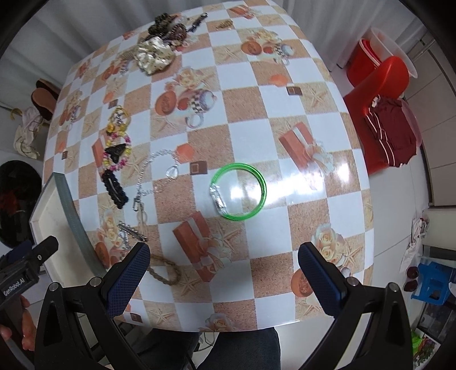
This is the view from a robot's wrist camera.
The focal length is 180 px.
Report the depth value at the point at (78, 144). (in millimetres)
Around 282 millimetres

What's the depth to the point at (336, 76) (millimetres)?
Around 771 millimetres

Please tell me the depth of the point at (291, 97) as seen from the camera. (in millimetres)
Around 241 millimetres

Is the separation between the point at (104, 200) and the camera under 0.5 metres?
Yes

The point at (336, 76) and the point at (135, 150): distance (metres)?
Around 1.232 metres

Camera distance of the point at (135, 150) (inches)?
Around 10.4 inches

